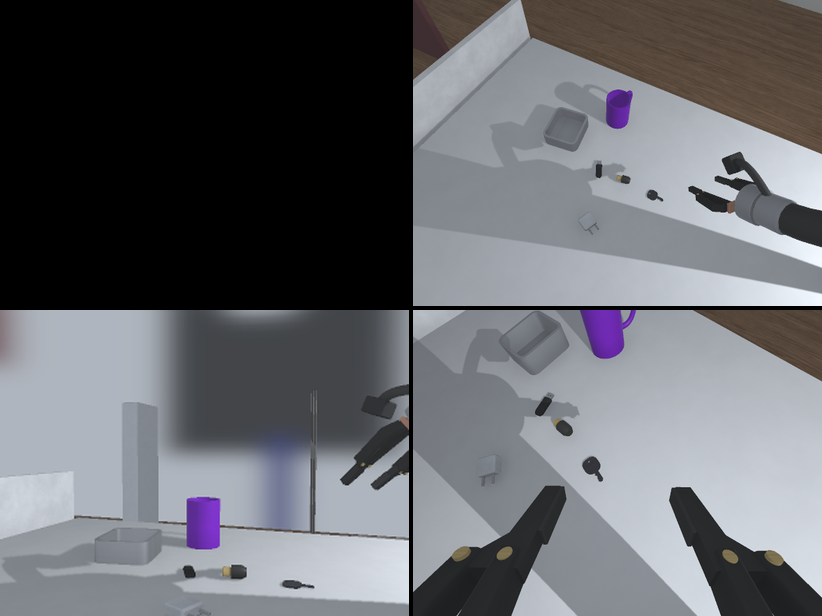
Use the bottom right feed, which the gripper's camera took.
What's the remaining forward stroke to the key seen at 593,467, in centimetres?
15.3 cm

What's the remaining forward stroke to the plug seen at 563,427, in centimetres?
19.4 cm

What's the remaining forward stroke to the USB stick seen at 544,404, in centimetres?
25.2 cm

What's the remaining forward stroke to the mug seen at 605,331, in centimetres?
28.9 cm

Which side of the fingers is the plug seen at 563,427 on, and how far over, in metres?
left by 0.094 m

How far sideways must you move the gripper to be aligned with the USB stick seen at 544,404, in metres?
left by 0.144 m

